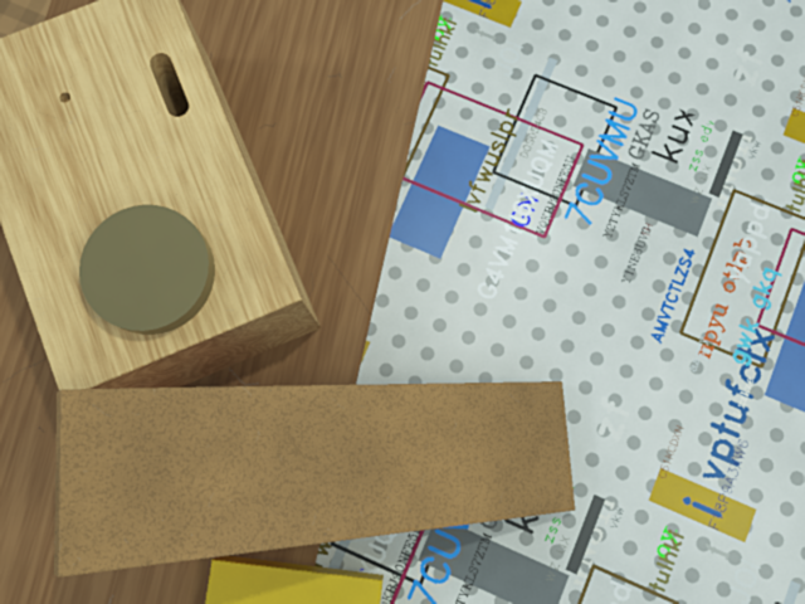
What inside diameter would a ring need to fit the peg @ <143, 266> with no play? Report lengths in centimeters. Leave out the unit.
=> 5.3
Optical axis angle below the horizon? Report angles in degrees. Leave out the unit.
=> 79
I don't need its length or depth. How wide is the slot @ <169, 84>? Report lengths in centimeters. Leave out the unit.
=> 1.0
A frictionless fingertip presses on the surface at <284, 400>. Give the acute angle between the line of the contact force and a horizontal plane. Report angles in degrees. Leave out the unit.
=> 59
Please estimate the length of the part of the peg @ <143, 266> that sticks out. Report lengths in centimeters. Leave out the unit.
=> 1.1
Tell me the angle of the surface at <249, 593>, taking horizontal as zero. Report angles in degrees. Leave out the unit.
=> 0
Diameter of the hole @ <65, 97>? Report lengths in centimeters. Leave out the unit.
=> 0.5
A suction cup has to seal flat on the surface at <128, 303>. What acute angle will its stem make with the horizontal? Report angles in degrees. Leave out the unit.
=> 90
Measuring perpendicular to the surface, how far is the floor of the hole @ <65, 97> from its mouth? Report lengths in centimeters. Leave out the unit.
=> 0.6
